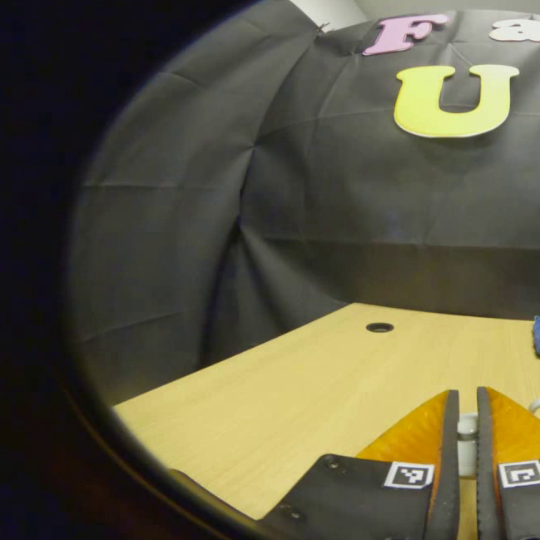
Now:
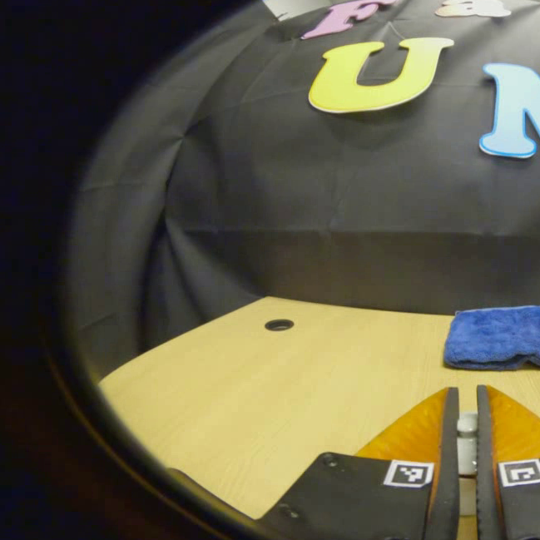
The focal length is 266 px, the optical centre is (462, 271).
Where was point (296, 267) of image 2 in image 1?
[388, 275]
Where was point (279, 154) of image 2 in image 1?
[369, 171]
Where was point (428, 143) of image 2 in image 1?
[511, 169]
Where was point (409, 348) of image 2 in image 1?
[501, 346]
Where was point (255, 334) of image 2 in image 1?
[359, 335]
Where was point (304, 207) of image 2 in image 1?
[399, 222]
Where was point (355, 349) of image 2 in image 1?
[459, 347]
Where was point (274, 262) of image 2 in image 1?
[365, 270]
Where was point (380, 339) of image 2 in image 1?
[476, 338]
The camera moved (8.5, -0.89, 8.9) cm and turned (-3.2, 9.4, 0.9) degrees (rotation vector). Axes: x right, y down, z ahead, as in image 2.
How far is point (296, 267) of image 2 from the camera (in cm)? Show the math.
Match in image 1: (388, 275)
Lens distortion: too large to triangulate
Depth by eye ~ 51.1 cm
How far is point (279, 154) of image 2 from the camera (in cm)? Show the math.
Match in image 1: (369, 171)
Lens distortion: too large to triangulate
Depth by eye ~ 43.5 cm
